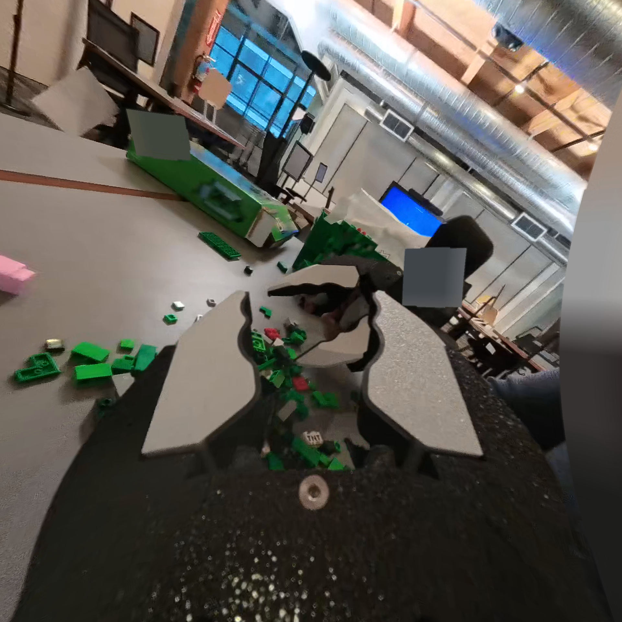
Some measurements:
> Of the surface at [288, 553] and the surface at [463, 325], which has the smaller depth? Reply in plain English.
I'd say the surface at [288, 553].
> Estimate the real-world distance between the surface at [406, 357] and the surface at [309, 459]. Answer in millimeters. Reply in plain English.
144 millimeters
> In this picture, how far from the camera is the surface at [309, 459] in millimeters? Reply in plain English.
190 millimeters.
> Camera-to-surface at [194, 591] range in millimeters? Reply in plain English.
39 millimeters, roughly.
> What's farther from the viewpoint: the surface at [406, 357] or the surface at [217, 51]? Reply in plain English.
the surface at [217, 51]
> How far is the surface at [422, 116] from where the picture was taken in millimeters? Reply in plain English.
That's 4534 millimeters.
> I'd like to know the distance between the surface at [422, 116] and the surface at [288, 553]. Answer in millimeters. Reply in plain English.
It's about 5975 millimeters.
